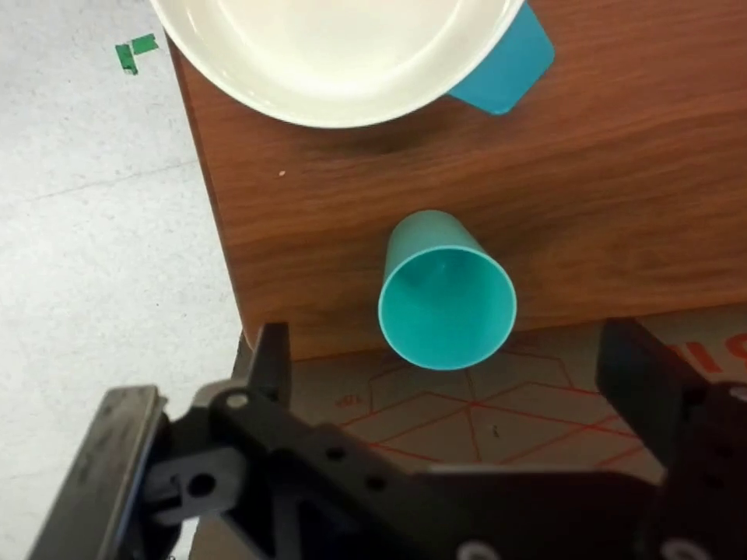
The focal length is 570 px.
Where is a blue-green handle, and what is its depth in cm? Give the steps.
Location: (508, 65)
Endpoints: (491, 51), (531, 86)
Size in the image = sqrt((531 - 491)^2 + (86 - 51)^2) = 53 px
Real size: about 1.8 cm
Distance from the camera = focal length * real size / size in the image = 570 * 1.8 / 53 = 19.4 cm
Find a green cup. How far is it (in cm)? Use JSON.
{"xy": [447, 307], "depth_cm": 24.9}
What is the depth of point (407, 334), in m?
0.234
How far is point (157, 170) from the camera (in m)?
1.037
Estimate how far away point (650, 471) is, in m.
0.212
